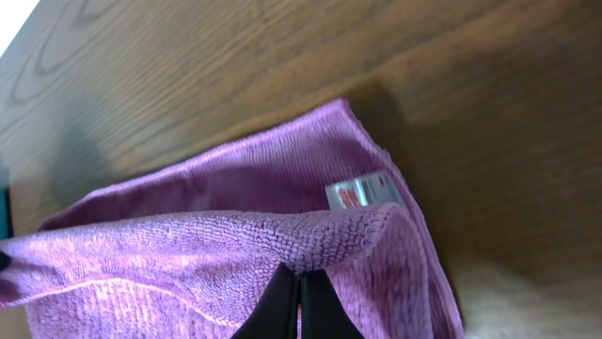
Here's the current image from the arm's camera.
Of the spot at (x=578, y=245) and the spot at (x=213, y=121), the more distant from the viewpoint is the spot at (x=213, y=121).
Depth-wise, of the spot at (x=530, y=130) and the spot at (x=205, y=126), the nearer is the spot at (x=530, y=130).
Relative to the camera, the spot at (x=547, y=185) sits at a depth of 11 cm.
